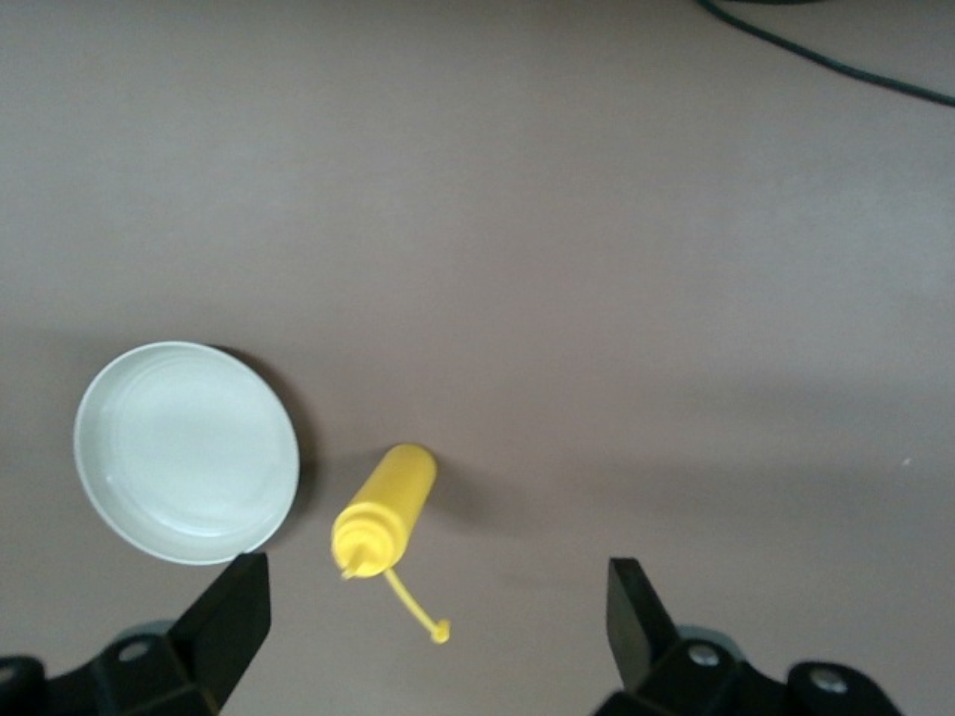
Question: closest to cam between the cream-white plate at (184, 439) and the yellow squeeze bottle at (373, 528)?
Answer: yellow squeeze bottle

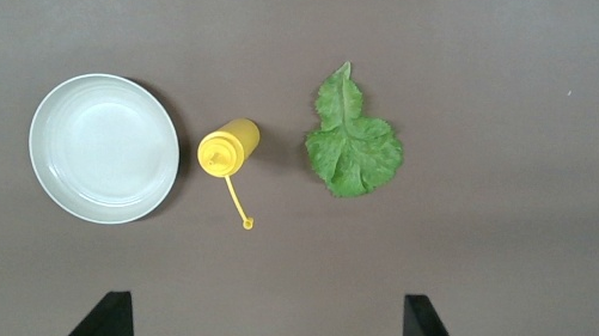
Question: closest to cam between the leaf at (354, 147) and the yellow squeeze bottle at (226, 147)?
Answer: yellow squeeze bottle

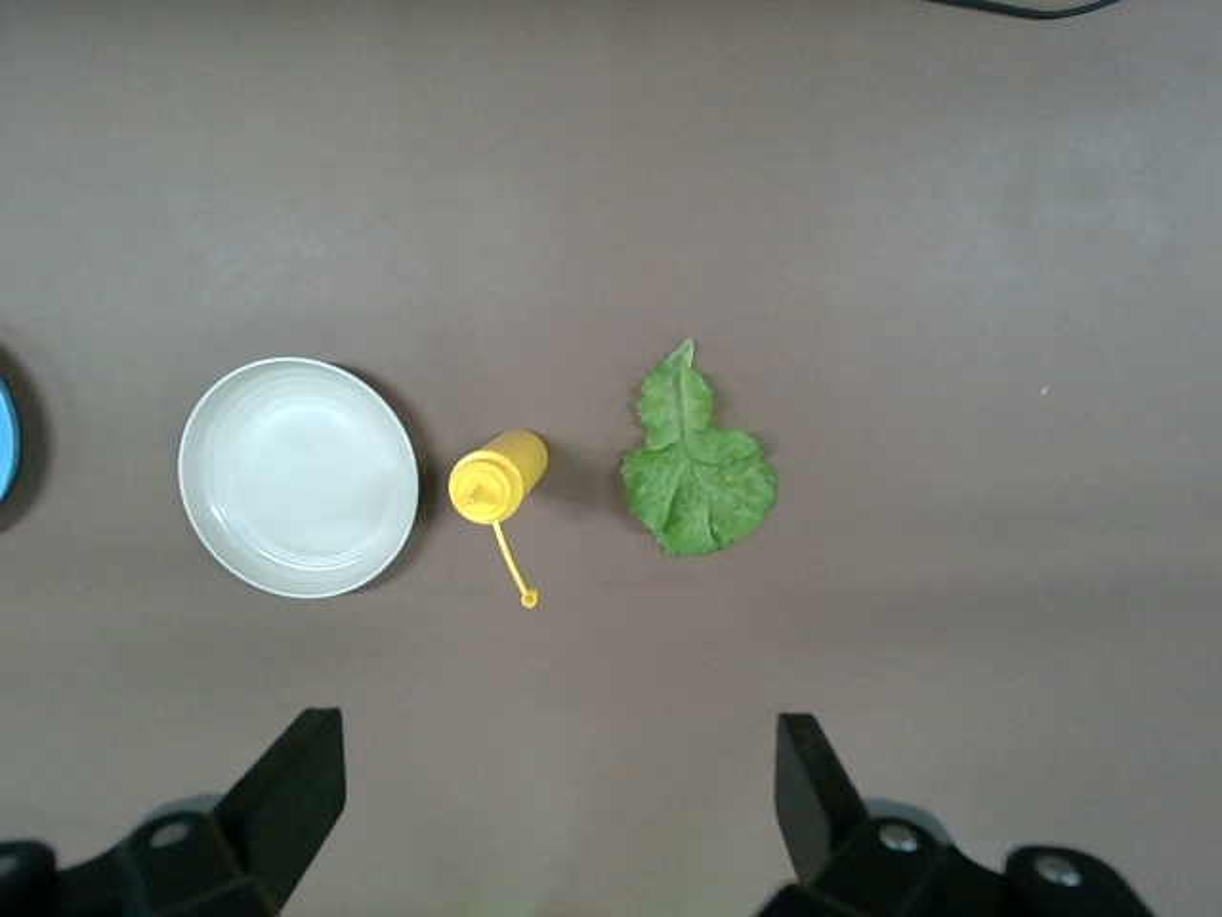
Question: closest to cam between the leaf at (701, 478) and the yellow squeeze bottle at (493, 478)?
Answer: yellow squeeze bottle

